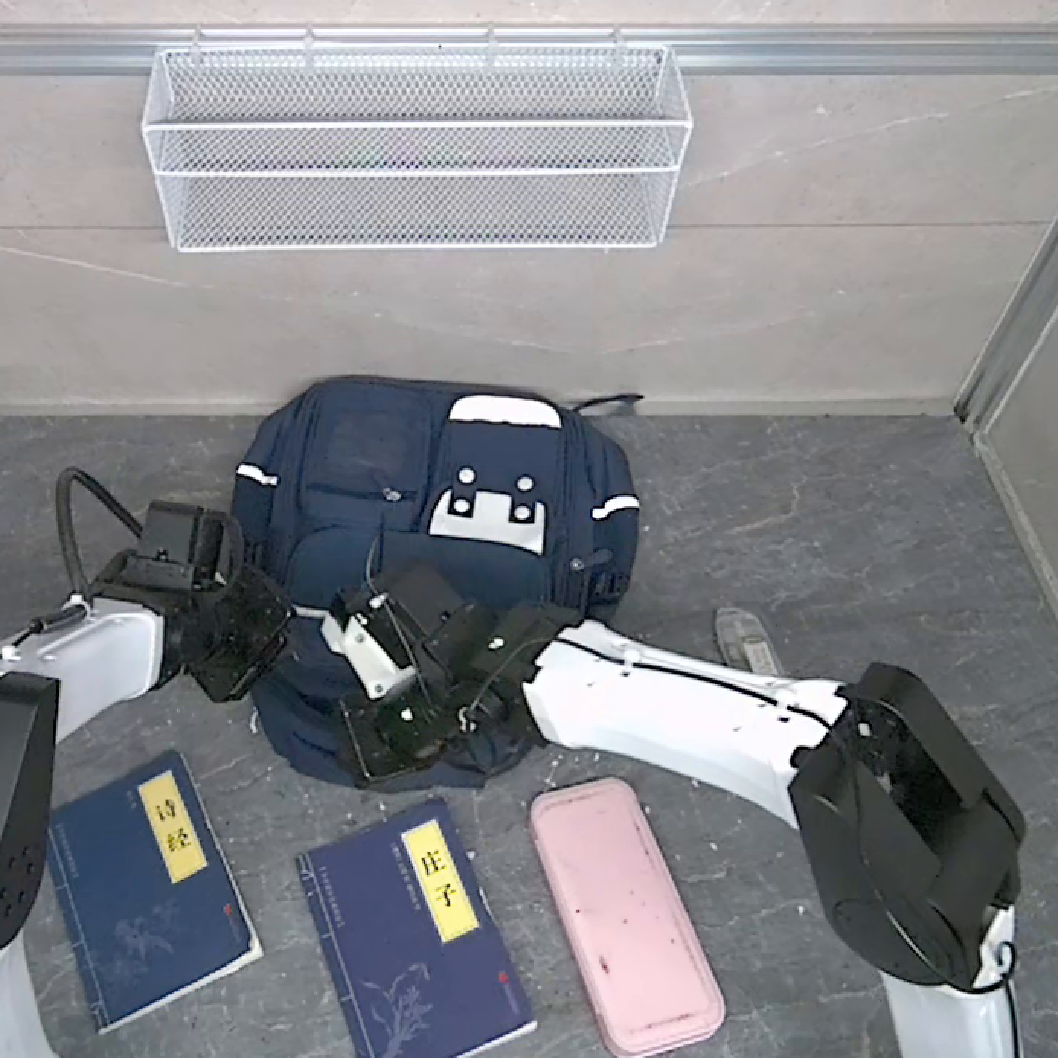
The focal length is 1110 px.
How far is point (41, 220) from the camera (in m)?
1.079
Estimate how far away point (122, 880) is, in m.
0.888
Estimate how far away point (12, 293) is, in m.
1.153
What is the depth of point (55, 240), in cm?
109.5
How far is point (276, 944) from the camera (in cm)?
86.4
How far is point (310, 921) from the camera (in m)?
0.875
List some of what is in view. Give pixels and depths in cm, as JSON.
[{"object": "white wire mesh basket", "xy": [426, 160], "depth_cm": 90.1}]
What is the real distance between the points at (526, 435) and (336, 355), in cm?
22.6
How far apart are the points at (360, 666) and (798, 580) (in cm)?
49.7
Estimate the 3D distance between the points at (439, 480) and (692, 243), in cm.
34.2
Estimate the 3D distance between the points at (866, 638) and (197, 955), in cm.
66.7
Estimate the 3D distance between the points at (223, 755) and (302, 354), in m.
0.454
